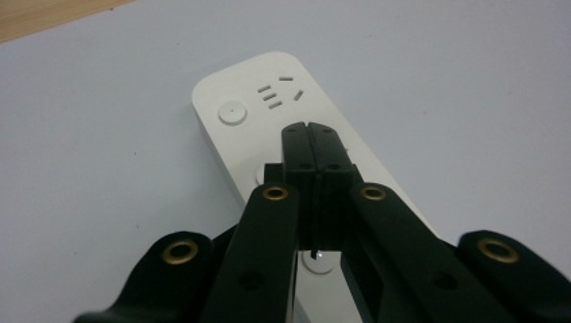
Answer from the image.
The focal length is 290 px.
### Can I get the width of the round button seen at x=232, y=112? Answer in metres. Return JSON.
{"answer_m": 0.014}

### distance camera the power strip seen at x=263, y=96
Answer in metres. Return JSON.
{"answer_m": 0.160}

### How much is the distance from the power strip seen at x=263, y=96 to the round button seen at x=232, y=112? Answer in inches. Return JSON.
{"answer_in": 0.8}

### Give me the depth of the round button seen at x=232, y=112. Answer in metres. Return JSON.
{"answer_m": 0.153}

